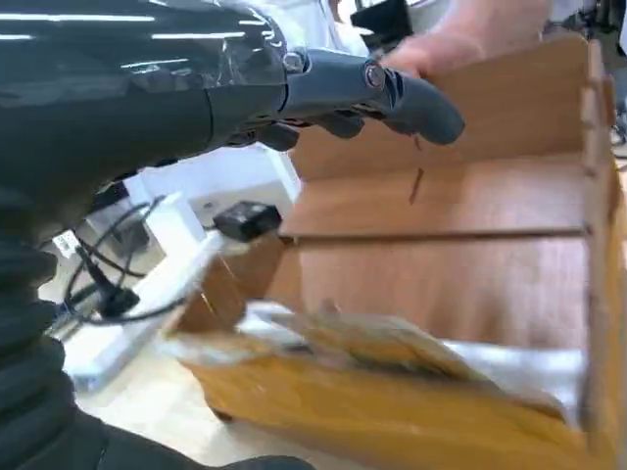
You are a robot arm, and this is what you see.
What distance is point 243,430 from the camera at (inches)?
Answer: ~9.5in
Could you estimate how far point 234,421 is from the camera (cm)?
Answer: ~24.8cm
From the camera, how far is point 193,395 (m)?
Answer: ~0.287m
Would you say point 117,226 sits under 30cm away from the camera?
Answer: No
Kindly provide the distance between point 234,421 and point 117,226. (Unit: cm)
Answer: ~50.1cm
